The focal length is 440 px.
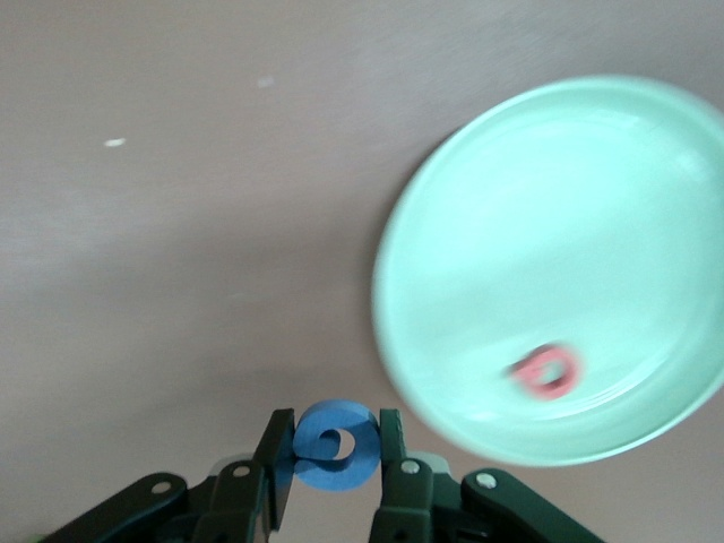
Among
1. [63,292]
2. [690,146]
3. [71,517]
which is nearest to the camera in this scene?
[690,146]

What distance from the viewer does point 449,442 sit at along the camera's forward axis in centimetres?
26.3

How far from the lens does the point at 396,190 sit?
0.227 metres

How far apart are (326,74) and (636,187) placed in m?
0.170

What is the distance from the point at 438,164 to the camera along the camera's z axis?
0.672 feet

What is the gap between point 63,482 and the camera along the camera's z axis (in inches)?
10.26

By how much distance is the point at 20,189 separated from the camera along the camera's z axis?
22.1 cm

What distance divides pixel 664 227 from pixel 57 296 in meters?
0.329

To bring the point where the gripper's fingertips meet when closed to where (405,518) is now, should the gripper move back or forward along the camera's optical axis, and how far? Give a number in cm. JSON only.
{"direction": "back", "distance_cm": 7.5}

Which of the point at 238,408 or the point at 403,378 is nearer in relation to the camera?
the point at 403,378

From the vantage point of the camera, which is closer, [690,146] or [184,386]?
[690,146]

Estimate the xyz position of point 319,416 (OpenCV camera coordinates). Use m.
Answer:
(-0.015, 0.048, 0.147)

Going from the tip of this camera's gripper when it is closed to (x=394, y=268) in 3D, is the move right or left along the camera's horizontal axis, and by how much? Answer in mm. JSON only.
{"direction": "right", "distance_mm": 26}

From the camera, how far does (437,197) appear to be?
0.221m

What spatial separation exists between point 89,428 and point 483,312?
23.6 cm

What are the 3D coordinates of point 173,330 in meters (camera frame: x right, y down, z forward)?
(-0.105, 0.032, 0.241)

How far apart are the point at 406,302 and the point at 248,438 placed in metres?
0.126

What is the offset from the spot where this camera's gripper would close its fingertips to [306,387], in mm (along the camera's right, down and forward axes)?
(-23, 6, 87)

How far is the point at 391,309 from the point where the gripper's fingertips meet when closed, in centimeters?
7.4

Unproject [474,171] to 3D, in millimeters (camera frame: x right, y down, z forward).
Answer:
(55, -51, 221)

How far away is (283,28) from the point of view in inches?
8.20

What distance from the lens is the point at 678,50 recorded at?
0.216 m

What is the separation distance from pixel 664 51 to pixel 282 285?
228 mm

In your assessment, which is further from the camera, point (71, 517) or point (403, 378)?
point (71, 517)

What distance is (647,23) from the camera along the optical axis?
0.213 meters

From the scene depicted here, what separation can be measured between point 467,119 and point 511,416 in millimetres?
166

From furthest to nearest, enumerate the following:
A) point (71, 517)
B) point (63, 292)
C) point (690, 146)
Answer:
point (71, 517)
point (63, 292)
point (690, 146)
